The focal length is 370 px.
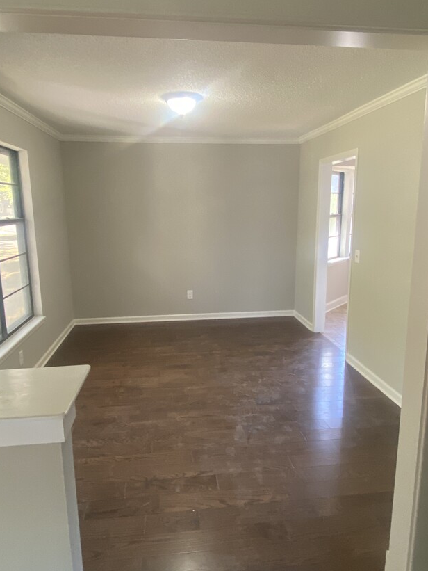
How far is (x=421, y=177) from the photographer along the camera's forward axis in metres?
1.36

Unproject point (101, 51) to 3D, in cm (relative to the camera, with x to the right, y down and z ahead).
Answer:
(-64, -132, 208)

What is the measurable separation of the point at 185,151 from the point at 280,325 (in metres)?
2.64

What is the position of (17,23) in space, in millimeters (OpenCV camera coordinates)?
(-582, -777, 1088)

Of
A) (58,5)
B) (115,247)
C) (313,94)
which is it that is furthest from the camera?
(115,247)

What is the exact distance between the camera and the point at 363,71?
244 centimetres

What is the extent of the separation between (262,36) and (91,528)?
89.7 inches

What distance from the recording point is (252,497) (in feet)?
6.81

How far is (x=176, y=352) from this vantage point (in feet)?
13.4

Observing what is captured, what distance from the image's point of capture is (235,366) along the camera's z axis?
3.75m

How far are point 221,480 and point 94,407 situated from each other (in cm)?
130

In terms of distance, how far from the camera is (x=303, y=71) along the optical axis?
7.91ft

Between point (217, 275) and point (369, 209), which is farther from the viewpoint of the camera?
point (217, 275)

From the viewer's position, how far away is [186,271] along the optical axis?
5148 mm

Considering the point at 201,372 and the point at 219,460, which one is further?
the point at 201,372

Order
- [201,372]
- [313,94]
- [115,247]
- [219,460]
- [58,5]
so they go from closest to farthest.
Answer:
[58,5], [219,460], [313,94], [201,372], [115,247]

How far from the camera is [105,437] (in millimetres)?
2602

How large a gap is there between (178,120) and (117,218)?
1609mm

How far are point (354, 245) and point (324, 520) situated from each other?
2528 mm

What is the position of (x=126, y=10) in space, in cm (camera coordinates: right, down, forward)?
(-25, -79, 106)

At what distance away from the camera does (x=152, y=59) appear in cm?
220

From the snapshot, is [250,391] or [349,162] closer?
[250,391]

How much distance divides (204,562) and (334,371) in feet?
7.70
